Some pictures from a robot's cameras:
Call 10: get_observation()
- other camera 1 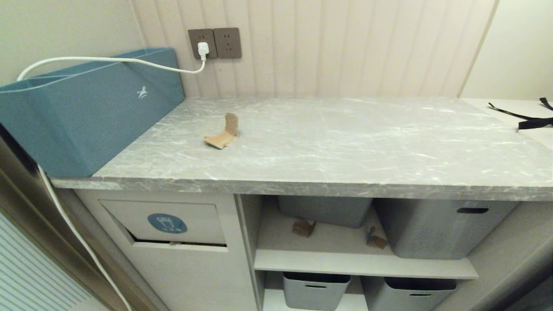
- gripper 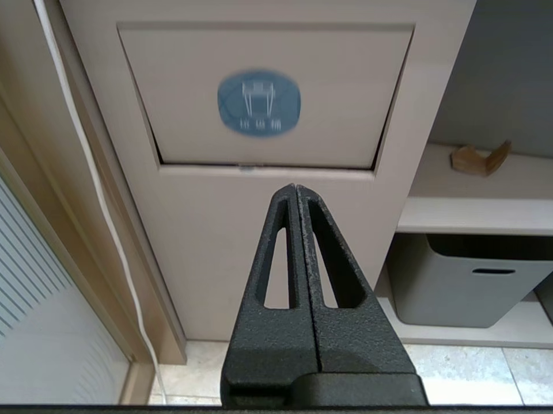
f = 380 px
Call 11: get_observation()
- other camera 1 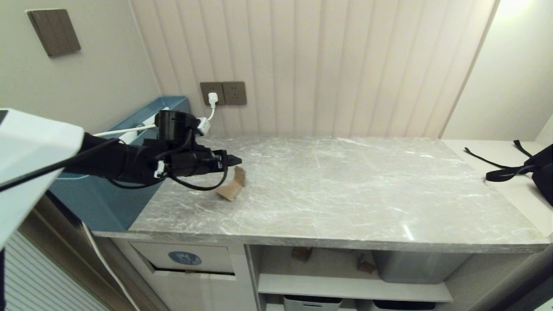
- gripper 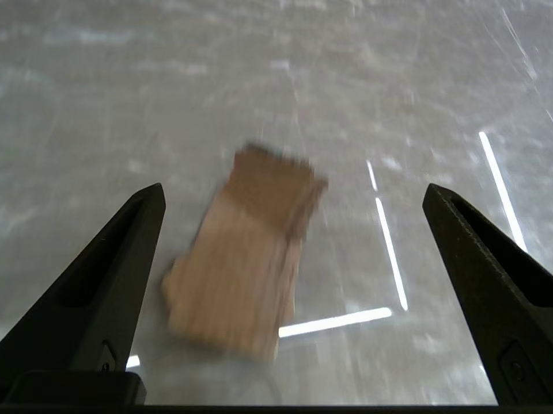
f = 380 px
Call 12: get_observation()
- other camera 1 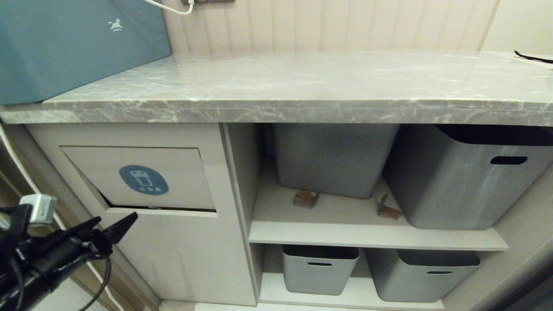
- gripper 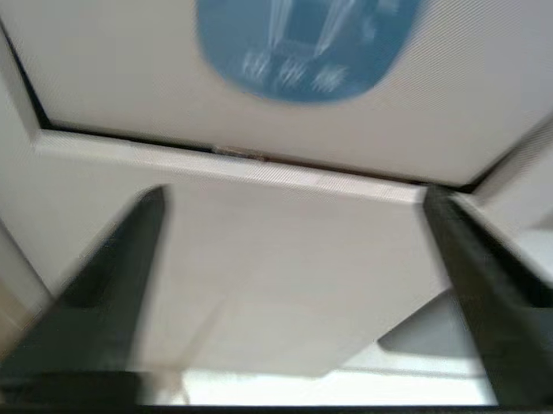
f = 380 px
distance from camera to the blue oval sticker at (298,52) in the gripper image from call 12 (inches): 7.4
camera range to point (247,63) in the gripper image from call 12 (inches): 7.6
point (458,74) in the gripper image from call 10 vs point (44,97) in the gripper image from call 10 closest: point (44,97) in the gripper image from call 10
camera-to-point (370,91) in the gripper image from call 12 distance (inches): 8.2
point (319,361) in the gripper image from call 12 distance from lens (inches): 24.7
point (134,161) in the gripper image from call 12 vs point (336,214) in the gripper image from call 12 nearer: point (134,161) in the gripper image from call 12
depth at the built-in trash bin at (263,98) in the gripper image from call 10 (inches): 17.7
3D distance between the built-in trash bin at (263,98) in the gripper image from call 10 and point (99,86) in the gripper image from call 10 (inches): 7.7
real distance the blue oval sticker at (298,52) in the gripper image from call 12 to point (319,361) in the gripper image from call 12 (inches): 22.0
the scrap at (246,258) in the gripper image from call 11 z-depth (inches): 8.5
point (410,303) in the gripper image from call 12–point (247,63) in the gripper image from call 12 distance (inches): 13.1
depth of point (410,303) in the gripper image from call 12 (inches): 16.5
